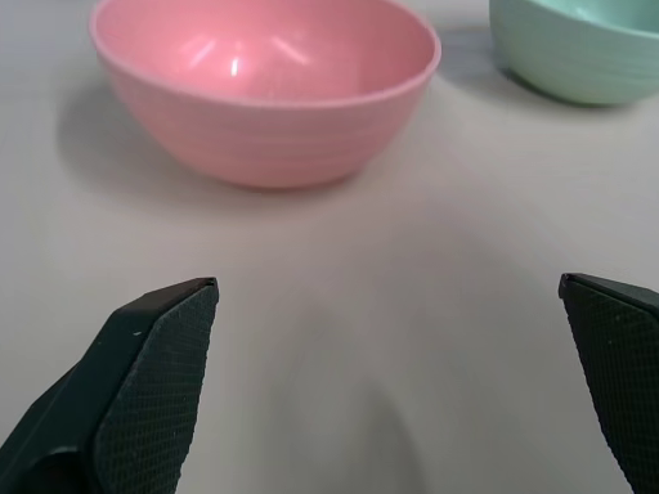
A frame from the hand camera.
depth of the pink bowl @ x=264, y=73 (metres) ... 0.28
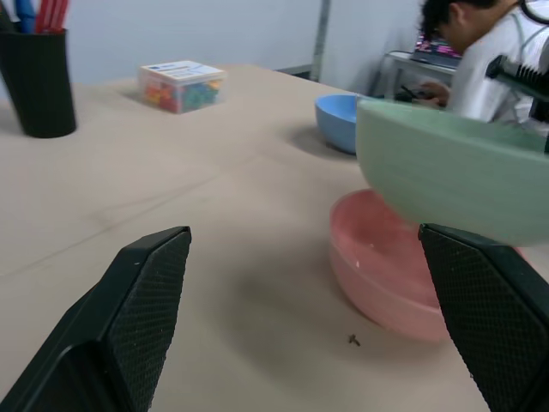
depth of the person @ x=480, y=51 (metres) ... 0.87
